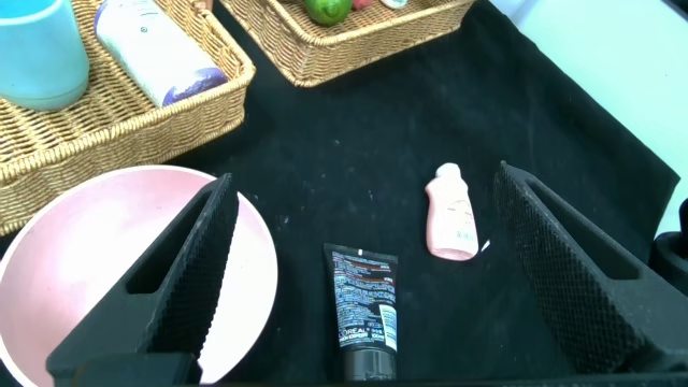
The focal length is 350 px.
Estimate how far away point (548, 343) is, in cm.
35.7
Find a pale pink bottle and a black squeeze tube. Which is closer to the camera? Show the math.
Pale pink bottle: at (453, 235), depth ≈ 35.2 cm
Black squeeze tube: at (361, 270), depth ≈ 31.6 cm
Comparison: 31.6 < 35.2
Answer: black squeeze tube
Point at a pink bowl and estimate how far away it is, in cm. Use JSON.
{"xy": [87, 235], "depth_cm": 23.2}
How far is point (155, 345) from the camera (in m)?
0.064
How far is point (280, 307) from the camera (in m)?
0.286
